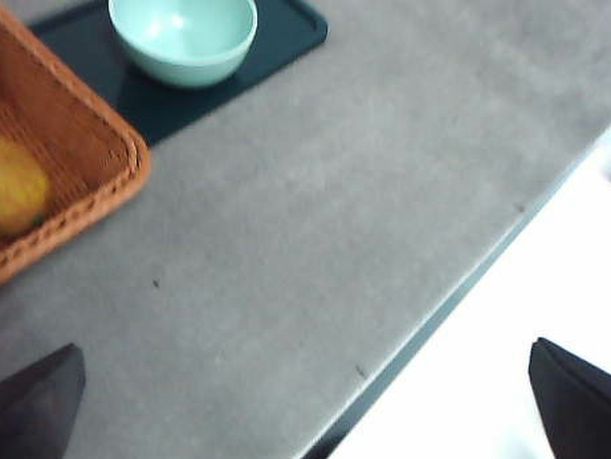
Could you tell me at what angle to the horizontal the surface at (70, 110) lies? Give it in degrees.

approximately 69°

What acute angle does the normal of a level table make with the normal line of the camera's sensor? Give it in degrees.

approximately 33°

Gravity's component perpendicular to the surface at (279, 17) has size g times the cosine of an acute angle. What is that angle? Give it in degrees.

approximately 1°

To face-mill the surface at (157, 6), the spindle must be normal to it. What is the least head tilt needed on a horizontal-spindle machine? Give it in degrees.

approximately 28°

